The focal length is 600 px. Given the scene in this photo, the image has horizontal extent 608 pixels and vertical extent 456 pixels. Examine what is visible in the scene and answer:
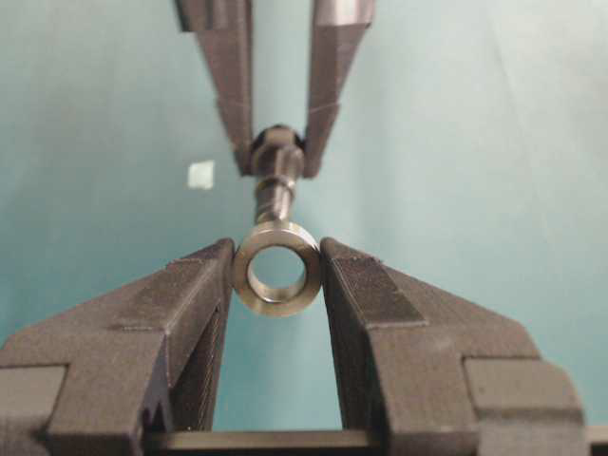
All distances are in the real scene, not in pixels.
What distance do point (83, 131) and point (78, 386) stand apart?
0.779 feet

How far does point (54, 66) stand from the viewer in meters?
0.308

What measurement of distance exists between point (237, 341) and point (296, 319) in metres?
0.027

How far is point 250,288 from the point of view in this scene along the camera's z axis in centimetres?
16.1

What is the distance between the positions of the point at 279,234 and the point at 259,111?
0.543ft

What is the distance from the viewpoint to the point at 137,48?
1.056 feet

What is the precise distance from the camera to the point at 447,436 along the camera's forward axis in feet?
0.215

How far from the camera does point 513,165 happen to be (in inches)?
12.36

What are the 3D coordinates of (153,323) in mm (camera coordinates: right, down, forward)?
(-20, 14, 87)

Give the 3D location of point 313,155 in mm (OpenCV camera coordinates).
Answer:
(7, -21, 183)

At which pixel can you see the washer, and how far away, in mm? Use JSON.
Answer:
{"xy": [277, 267], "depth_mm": 265}

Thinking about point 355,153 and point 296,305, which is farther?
point 355,153

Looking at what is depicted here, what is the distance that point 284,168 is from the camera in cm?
17.6

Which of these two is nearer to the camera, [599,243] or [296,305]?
[296,305]

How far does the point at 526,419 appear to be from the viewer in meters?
0.067

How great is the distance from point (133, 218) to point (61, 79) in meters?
0.092

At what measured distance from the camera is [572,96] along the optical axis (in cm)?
34.9
